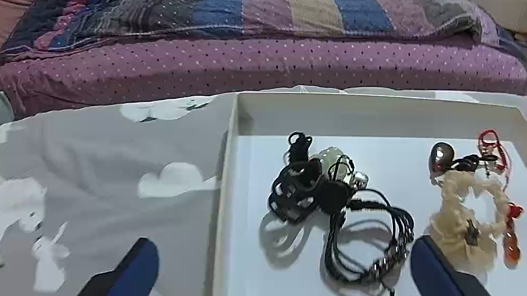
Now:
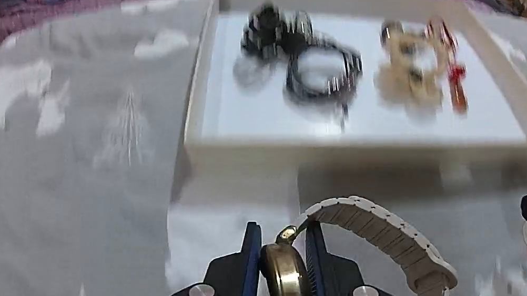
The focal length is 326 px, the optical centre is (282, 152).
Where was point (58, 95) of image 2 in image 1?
[55, 240]
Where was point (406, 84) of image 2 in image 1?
[460, 243]
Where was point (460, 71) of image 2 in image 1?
[515, 209]
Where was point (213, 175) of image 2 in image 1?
out of view
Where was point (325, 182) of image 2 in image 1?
out of view
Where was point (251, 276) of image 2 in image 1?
out of view
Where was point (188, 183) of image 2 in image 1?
out of view
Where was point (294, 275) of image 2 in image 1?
out of view
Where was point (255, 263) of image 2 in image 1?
out of view
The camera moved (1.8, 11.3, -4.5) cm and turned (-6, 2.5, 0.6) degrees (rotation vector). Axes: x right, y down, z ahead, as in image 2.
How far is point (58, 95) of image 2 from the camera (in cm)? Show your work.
Same point in image 1: (55, 240)
Lens distortion: too large to triangulate
Depth by eye: about 26.8 cm
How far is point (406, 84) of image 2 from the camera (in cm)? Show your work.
Same point in image 1: (460, 243)
Lens distortion: too large to triangulate
Depth by eye: about 27.5 cm
